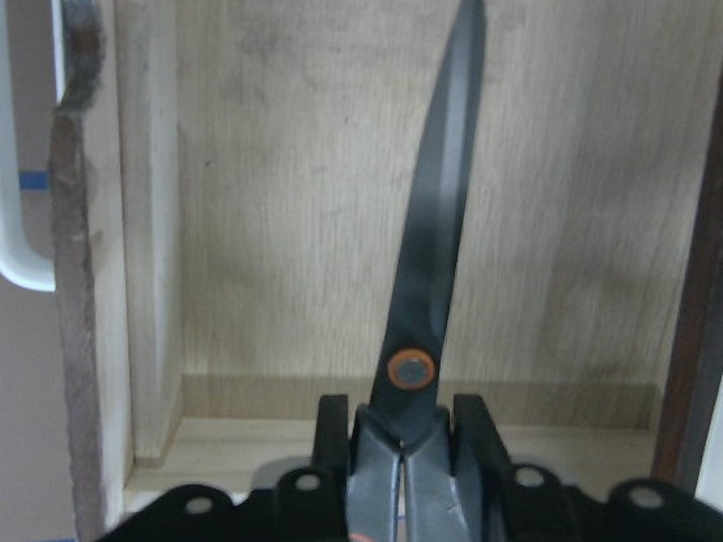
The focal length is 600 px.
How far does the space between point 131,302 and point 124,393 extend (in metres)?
0.032

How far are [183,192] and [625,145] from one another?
0.581ft

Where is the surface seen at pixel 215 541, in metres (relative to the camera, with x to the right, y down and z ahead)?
(-0.025, 0.046, 0.103)

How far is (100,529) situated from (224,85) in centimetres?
16.0

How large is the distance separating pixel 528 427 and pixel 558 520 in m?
0.189

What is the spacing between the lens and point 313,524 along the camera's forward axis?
98mm

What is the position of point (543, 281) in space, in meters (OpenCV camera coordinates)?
(0.078, 0.004, 0.260)

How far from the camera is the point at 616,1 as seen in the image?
226mm

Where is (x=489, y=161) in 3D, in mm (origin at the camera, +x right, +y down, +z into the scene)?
(51, -44, 242)

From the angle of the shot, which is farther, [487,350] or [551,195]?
[487,350]

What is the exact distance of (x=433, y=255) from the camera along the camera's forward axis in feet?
0.461

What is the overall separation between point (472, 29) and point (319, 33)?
0.347 ft

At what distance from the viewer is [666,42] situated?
23.2 cm

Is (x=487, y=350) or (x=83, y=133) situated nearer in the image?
(x=83, y=133)

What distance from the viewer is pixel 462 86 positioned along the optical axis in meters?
0.133

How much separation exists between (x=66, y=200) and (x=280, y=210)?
9.0cm

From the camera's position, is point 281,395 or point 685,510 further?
point 281,395

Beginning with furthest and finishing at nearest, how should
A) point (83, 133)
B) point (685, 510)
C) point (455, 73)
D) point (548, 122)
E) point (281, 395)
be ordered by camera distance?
point (281, 395)
point (548, 122)
point (83, 133)
point (455, 73)
point (685, 510)

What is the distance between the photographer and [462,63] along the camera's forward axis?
0.132 m

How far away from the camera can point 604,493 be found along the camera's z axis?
25.2cm

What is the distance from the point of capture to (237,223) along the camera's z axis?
242mm

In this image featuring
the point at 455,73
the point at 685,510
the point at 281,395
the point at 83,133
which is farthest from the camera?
the point at 281,395

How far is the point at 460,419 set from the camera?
0.147 meters
